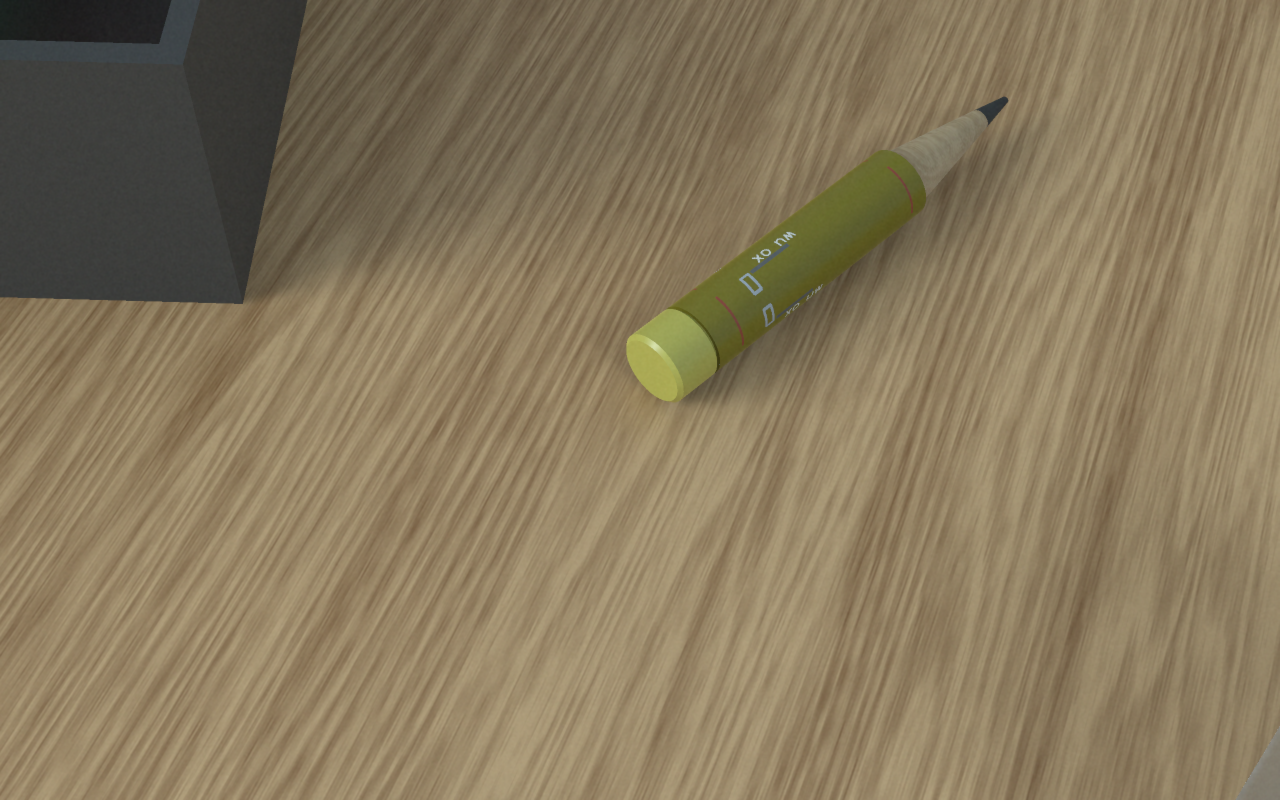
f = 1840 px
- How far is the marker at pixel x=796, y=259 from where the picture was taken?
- 42.2 centimetres
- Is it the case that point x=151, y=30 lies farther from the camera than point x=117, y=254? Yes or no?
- yes
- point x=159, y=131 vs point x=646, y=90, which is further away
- point x=646, y=90
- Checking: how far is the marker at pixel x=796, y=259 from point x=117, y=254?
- 15.6 centimetres
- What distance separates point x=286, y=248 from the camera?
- 44.6 centimetres
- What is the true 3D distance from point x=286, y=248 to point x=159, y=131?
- 6.1 centimetres
